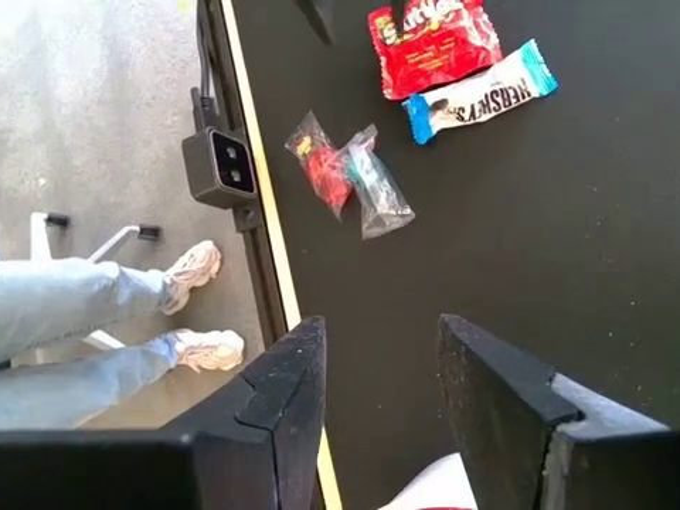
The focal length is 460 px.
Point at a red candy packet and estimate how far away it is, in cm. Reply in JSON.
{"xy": [446, 44], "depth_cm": 30.3}
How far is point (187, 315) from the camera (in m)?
1.360
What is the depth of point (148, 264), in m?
1.419
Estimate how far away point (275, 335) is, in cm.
34.3
